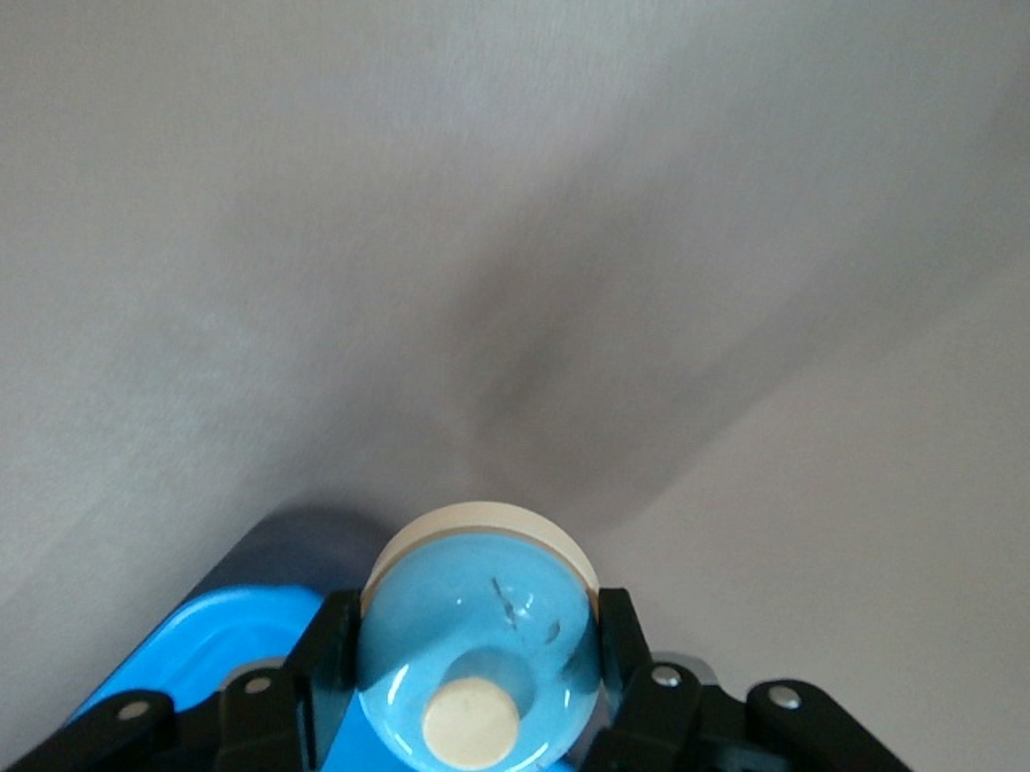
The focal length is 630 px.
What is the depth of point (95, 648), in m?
0.233
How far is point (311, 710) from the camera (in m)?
0.118
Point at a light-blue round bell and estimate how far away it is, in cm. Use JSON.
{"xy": [477, 644], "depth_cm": 12.5}
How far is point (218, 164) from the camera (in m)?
0.173
